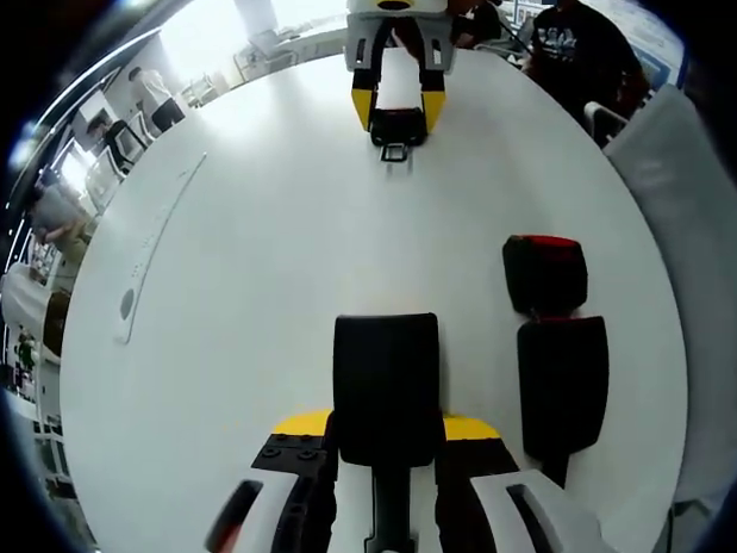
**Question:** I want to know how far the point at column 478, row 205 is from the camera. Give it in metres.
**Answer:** 0.171 metres.

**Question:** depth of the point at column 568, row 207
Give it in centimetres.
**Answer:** 16.0 centimetres.

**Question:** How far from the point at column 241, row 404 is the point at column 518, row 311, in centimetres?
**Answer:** 18.6 centimetres.

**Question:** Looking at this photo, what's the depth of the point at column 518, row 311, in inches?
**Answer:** 5.2 inches.

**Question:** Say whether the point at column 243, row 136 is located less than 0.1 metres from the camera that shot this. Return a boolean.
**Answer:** False

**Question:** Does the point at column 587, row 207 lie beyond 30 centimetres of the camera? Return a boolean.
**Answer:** False

